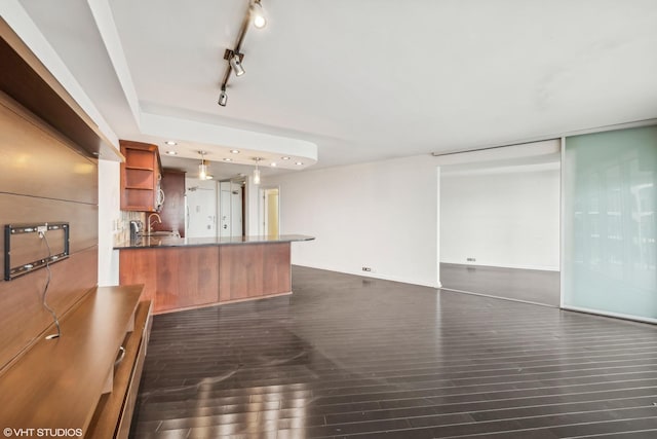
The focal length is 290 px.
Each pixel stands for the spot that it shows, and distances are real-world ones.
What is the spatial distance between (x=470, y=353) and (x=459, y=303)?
5.72 ft

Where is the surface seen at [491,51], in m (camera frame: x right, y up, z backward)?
(1.17, 1.21, -2.11)

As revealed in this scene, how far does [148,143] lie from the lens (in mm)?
3805

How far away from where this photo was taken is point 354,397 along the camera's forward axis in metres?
2.09

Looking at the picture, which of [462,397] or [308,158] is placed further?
[308,158]

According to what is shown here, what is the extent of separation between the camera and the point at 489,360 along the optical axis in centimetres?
265

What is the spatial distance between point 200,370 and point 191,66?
2434 mm

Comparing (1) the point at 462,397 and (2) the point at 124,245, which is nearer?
(1) the point at 462,397

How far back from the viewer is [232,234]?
8.97 m

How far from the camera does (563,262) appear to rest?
427 cm

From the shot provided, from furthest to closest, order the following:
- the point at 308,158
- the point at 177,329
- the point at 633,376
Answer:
the point at 308,158 → the point at 177,329 → the point at 633,376

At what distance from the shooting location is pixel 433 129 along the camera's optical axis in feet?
12.9

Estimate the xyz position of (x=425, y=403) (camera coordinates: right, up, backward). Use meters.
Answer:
(0.67, -1.27, -2.03)

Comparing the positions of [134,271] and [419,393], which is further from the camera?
[134,271]

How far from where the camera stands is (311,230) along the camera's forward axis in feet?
24.8

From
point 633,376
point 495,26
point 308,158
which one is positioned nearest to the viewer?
point 495,26

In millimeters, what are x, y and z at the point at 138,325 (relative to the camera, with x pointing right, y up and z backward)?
(-1460, -811, -2248)

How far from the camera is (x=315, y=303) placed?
14.3 ft

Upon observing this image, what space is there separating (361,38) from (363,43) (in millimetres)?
61

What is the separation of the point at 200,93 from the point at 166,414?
8.58 feet

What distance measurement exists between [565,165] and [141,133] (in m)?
5.59

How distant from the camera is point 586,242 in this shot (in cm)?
406

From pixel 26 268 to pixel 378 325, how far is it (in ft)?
10.2
